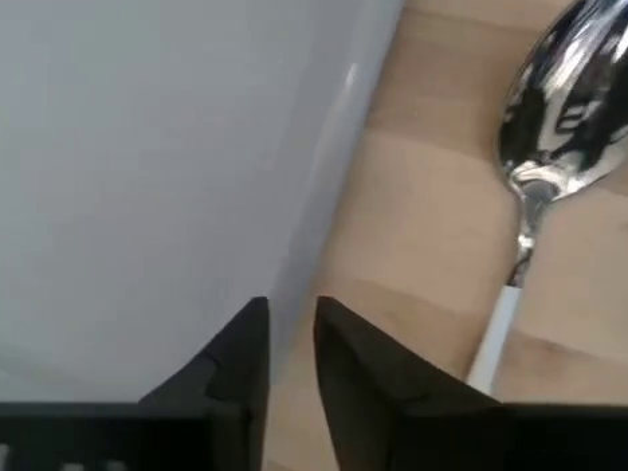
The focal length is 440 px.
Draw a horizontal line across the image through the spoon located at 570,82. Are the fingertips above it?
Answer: No.
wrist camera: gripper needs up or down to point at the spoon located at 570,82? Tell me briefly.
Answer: Direction: up.
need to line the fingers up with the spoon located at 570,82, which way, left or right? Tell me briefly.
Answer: The answer is right.
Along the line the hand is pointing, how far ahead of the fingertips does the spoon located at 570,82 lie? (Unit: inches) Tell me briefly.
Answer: Around 1.1 inches to go.
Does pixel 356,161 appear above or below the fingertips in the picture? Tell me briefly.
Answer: Pixel 356,161 appears above the fingertips in the picture.
